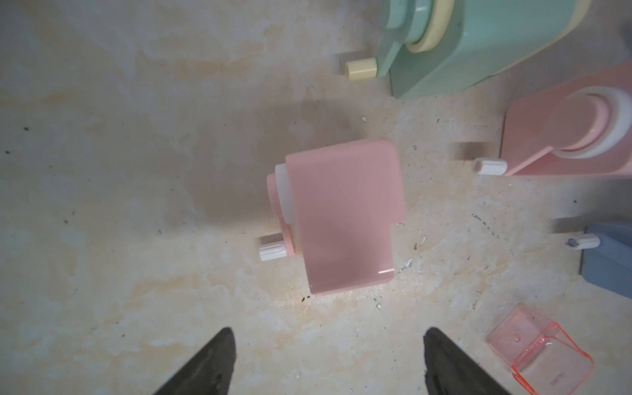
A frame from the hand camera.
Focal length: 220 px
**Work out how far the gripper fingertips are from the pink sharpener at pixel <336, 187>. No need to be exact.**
I'd put it at 63 millimeters.

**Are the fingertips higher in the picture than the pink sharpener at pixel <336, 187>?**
No.

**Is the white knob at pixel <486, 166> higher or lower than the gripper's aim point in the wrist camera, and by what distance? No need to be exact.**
Jog 43 millimeters up.

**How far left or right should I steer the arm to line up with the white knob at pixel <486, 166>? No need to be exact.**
113 millimeters right to line up with the white knob at pixel <486, 166>.

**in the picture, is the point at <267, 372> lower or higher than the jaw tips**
The point at <267, 372> is lower in the picture.

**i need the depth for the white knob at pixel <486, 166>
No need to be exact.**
Around 155 millimeters.

